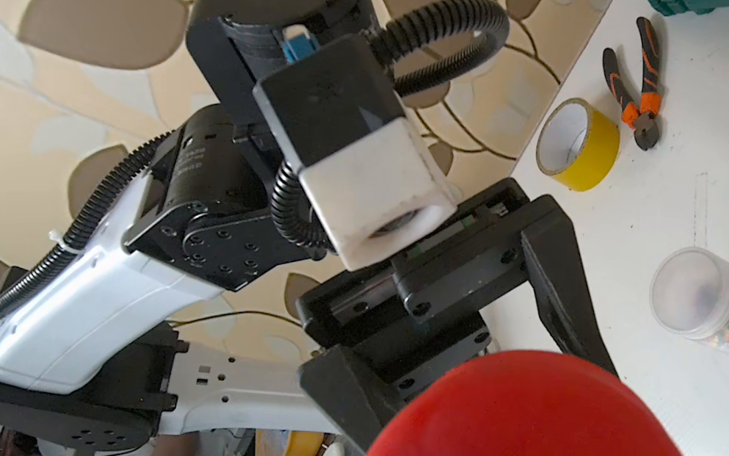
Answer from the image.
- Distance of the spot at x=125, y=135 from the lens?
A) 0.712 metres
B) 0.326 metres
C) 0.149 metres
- A
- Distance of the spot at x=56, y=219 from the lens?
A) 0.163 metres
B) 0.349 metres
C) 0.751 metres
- C
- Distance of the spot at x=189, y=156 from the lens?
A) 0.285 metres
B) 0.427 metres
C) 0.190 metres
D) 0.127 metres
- A
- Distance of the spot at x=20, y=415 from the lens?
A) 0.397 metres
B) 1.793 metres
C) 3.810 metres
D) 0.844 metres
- A
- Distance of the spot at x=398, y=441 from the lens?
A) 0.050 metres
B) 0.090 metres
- B
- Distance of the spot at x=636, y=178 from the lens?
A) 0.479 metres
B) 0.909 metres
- A
